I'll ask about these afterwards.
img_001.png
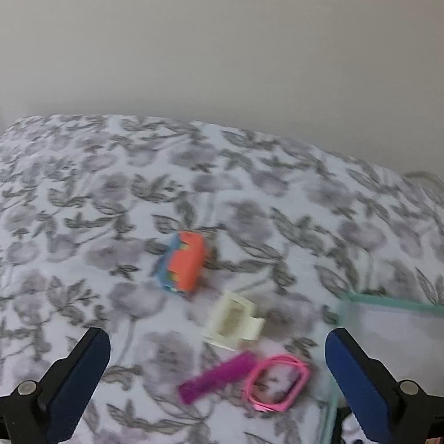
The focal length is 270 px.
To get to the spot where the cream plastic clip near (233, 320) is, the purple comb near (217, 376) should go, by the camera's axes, 16 mm to the right, 53 mm up and 13 mm forward.
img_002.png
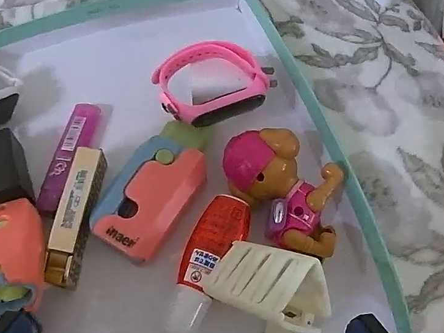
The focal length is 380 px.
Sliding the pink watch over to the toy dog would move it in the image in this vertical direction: down.
